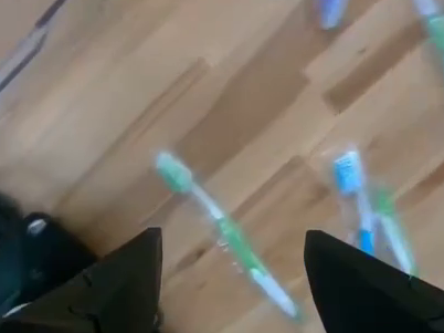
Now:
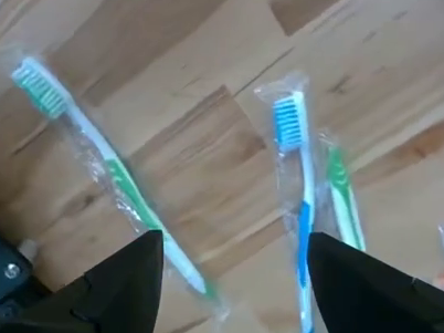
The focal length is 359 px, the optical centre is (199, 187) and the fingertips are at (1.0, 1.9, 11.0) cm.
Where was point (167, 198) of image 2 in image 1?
[262, 241]
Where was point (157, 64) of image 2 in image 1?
[251, 145]
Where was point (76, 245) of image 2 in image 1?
[189, 293]
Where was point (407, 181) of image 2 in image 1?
[433, 203]
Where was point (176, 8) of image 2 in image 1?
[262, 107]
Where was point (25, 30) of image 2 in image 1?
[160, 132]
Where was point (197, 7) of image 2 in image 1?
[276, 105]
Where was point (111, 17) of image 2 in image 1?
[219, 117]
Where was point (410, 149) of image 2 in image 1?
[430, 181]
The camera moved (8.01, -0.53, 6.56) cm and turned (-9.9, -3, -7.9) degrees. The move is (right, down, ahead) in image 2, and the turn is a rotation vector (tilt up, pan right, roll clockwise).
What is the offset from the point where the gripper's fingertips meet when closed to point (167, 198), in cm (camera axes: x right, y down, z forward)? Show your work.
Match in image 1: (262, 241)
Lens distortion: small
With the camera's turn undone = (262, 241) rotated by (9.9, 3, 7.9) degrees = (277, 188)
Shift in x = 277 - 167 = 110 px
Pixels from centre = 277 - 199 = 78 px
Depth = (focal length * move right - pixels from centre * move ahead) / shift = (359 * 8.01 - 78 * 6.56) / 110 = (2875.59 - 511.68) / 110 = 2363.91 / 110 = 21.5 cm
Right of the camera = (x - centre x) * depth / focal length = (167 - 199) * 21.5 / 359 = -1.9 cm
Down from the camera = (y - centre y) * depth / focal length = (198 - 187) * 21.5 / 359 = 0.7 cm
Offset = (right, down, depth) - fingertips = (-1.9, 0.7, 21.5) - (1.0, 1.9, 11.0) = (-2.9, -1.2, 10.5) cm
Between the fingers? no
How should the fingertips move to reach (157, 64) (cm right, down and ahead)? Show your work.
Match in image 1: (251, 145)
Lens distortion: small
With the camera's turn undone = (251, 145) rotated by (9.9, 3, 7.9) degrees = (282, 89)
Shift in x = 282 - 157 = 125 px
Pixels from centre = 282 - 199 = 83 px
Depth = (focal length * move right - pixels from centre * move ahead) / shift = (359 * 8.01 - 83 * 6.56) / 125 = (2875.59 - 544.48) / 125 = 2331.11 / 125 = 18.6 cm
Right of the camera = (x - centre x) * depth / focal length = (157 - 199) * 18.6 / 359 = -2.2 cm
Down from the camera = (y - centre y) * depth / focal length = (64 - 187) * 18.6 / 359 = -6.4 cm
Offset = (right, down, depth) - fingertips = (-2.2, -6.4, 18.6) - (1.0, 1.9, 11.0) = (-3.2, -8.3, 7.6) cm
Between the fingers? no
